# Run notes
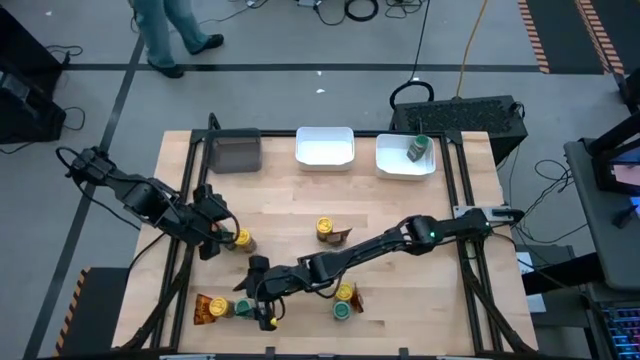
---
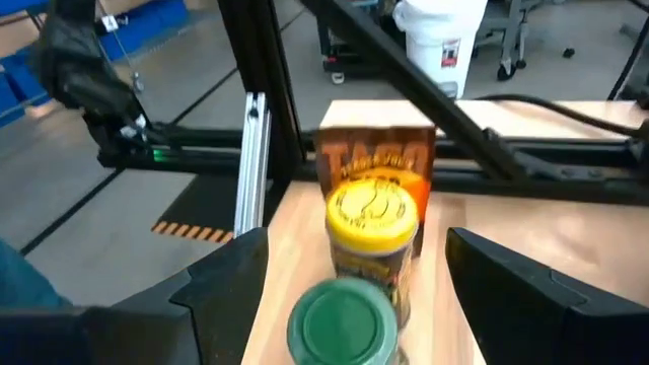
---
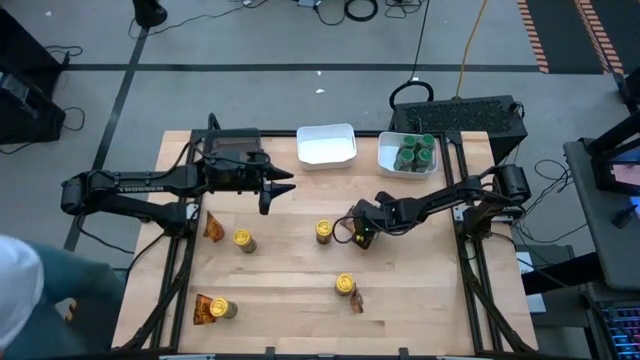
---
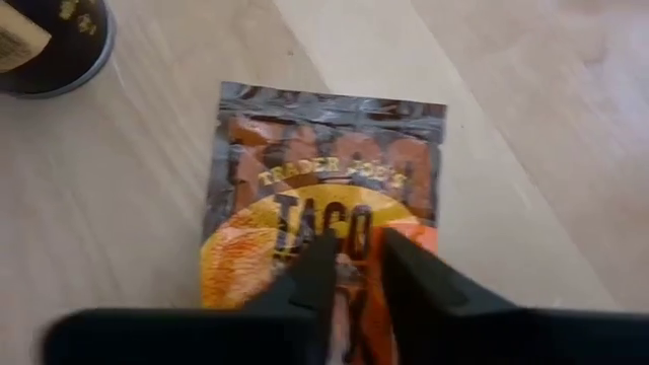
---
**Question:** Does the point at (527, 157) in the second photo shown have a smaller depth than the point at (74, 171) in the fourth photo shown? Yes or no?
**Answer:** no

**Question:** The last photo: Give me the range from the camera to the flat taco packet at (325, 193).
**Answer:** ~11.2 cm

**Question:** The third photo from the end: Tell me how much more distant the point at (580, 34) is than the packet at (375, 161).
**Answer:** ~235.2 cm

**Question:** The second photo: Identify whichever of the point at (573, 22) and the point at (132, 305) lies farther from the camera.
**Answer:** the point at (573, 22)

